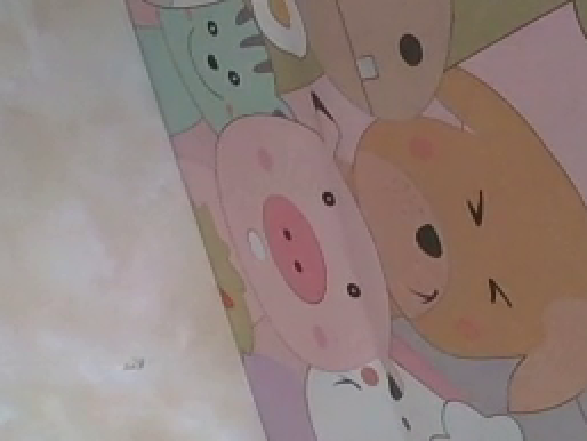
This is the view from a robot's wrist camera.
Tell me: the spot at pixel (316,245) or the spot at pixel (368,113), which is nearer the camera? spot at pixel (368,113)
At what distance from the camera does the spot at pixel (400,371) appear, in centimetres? 21.2
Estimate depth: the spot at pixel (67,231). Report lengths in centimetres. 22.3
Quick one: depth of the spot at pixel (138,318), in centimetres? 23.8
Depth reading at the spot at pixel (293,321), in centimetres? 23.7
